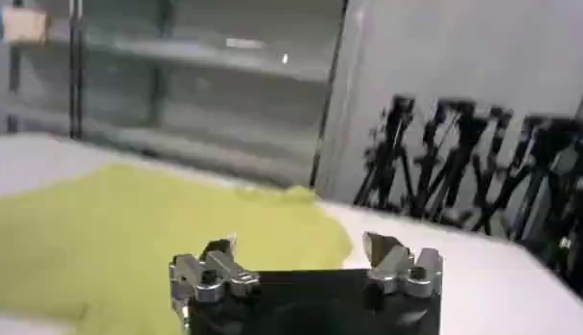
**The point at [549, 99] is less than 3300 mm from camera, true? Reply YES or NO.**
YES.

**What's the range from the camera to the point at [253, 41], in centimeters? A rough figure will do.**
149 cm.

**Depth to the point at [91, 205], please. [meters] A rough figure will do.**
0.39 m.

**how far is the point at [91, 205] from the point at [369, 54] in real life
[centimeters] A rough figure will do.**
144 cm.

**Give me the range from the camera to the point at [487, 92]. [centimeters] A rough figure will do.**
148 cm.

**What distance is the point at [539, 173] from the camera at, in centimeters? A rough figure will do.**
109 cm.

